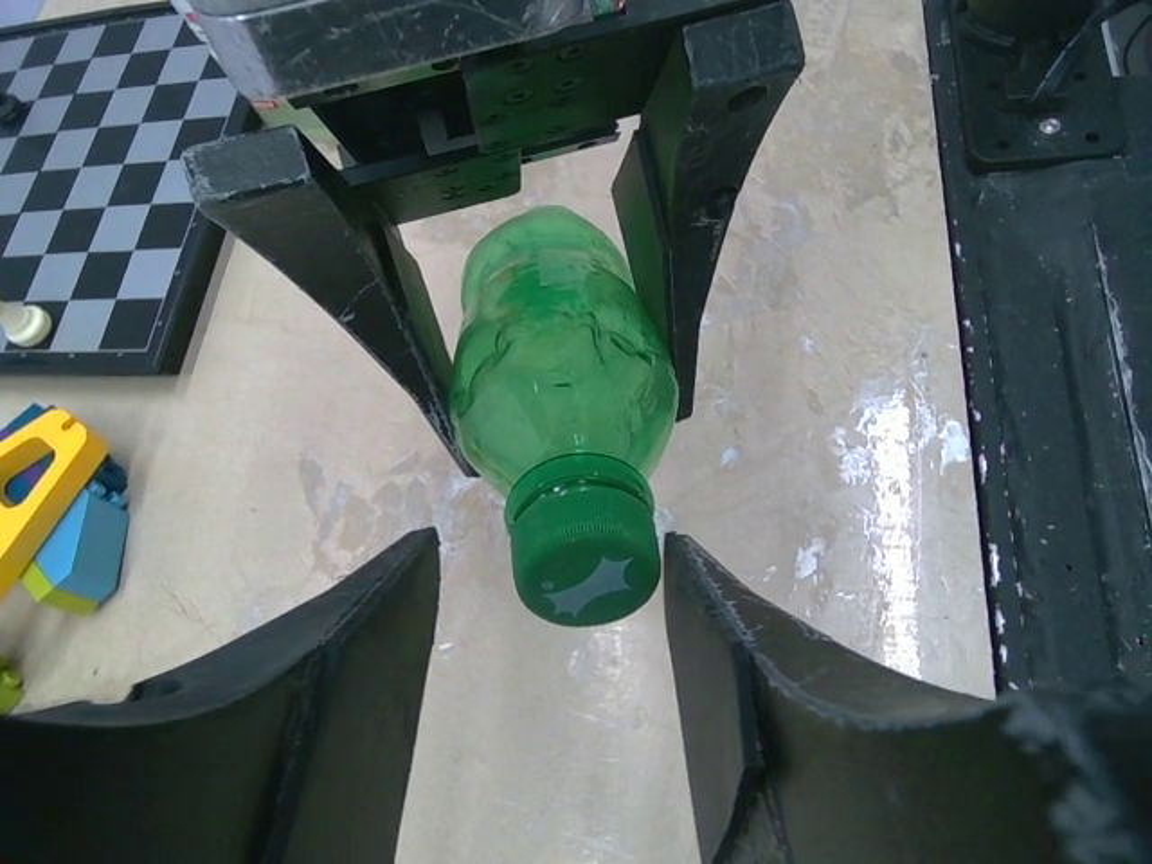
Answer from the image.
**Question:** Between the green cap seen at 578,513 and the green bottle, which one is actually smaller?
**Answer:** The green cap.

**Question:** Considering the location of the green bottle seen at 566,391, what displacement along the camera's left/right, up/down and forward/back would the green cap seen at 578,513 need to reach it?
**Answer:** 0.3 cm to the left / 2.5 cm up / 2.8 cm forward.

